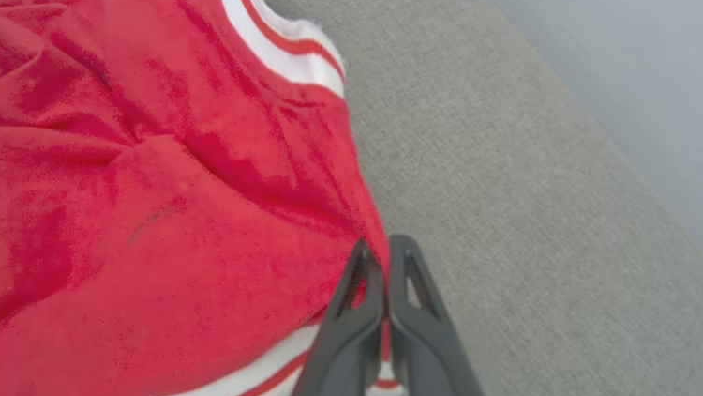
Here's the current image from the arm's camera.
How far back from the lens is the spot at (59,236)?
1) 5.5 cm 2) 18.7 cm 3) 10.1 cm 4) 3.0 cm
2
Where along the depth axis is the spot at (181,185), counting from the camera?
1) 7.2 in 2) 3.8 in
1
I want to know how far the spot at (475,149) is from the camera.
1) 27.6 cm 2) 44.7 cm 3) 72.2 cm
1
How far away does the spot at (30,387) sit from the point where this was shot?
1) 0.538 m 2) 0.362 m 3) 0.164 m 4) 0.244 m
3
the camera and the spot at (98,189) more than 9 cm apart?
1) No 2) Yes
2
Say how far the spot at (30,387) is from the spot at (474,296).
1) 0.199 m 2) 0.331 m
1
